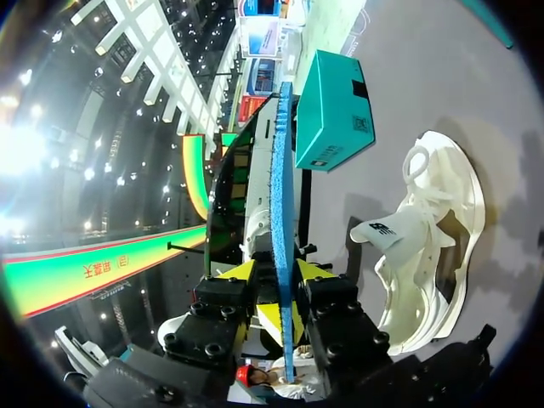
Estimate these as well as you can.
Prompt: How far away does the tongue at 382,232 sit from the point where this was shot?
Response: 125 millimeters

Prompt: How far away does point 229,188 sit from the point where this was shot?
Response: 2688 millimeters

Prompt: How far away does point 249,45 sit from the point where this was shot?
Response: 5115 millimeters

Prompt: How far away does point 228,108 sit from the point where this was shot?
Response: 6743 millimeters

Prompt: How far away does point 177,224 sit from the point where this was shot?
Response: 6438 millimeters

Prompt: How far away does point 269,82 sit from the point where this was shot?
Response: 6105 millimeters

